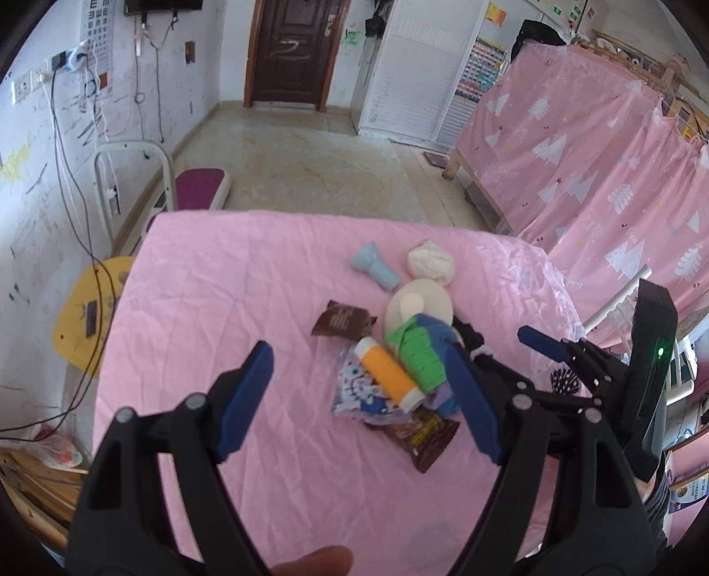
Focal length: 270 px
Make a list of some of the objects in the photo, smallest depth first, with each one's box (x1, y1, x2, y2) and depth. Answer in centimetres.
orange cylindrical bottle: [354, 337, 425, 413]; 16.4 cm
brown snack package: [366, 406, 460, 473]; 17.0 cm
green cloth: [385, 316, 447, 394]; 17.5 cm
brown snack package: [312, 300, 377, 342]; 21.0 cm
beige round hat: [383, 278, 454, 335]; 23.5 cm
white yarn ball: [406, 240, 455, 286]; 26.9 cm

